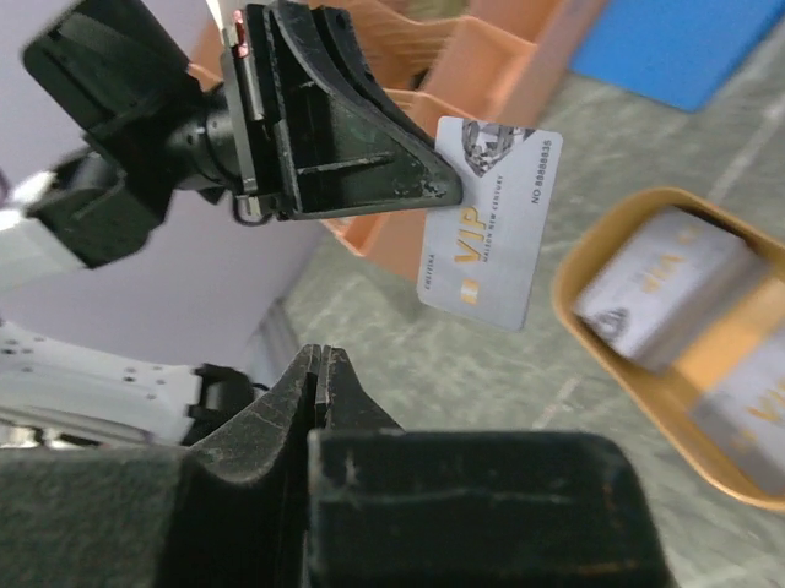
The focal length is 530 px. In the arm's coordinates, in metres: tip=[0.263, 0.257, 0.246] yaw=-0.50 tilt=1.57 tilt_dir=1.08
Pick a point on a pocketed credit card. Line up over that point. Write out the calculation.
Pocketed credit card: pixel (482, 233)
Spot straight below the gripper: (722, 519)
Gap right in the picture ≈ 0.012 m (measured in the arm's xy plane; from this camera angle, the point appears left of the landing spot)
Gap up in the picture ≈ 0.086 m
Picture right, in the arm's axes = (cos(yaw), sin(yaw)) = (cos(-0.50), sin(-0.50)) = (0.878, -0.479)
Picture up, in the arm's axes = (-sin(yaw), cos(yaw)) = (0.479, 0.878)
Move = gap right × picture right + gap up × picture up = 0.012 × (0.878, -0.479) + 0.086 × (0.479, 0.878) = (0.052, 0.070) m
Goal = tip + move = (0.263, 0.257) + (0.052, 0.070) = (0.315, 0.327) m
Length of the move = √(0.052² + 0.070²) = 0.087 m
Lined up already (within 0.02 m)? 0.087 ≥ 0.02, so no
